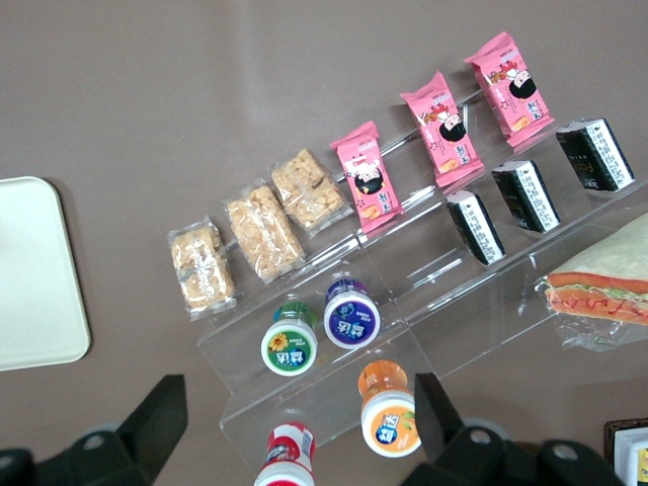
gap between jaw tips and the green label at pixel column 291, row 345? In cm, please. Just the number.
23.5

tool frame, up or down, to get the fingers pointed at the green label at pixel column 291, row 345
down

